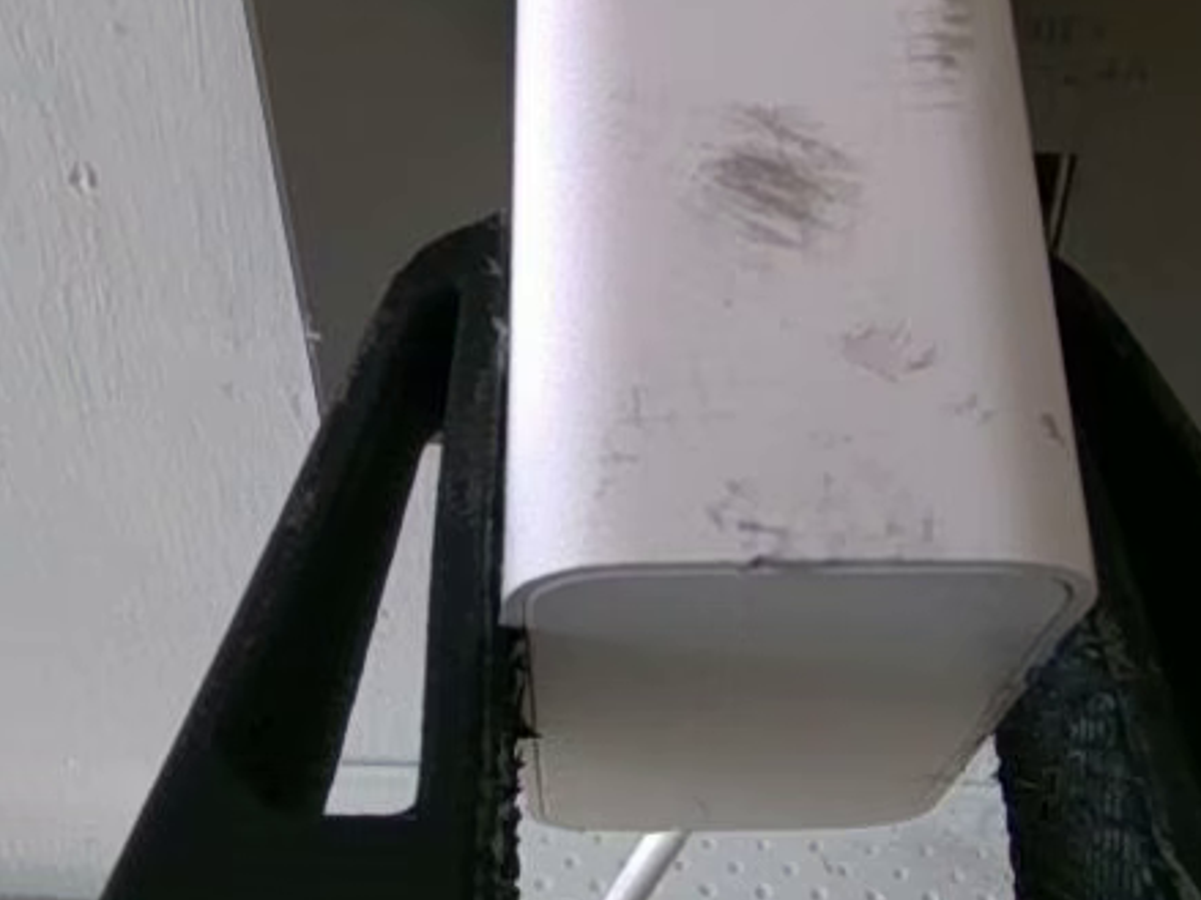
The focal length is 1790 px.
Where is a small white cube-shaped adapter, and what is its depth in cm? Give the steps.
Position in the image: (794, 567)
Edges: (510, 336), (1057, 336)
Apparent span = 1057 - 510 = 547 px
Real span: about 2.6 cm
Depth = focal length * real span / apparent span = 1790 * 2.6 / 547 = 8.5 cm
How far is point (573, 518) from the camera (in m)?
0.079
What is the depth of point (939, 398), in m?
0.081
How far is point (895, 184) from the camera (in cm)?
8.6
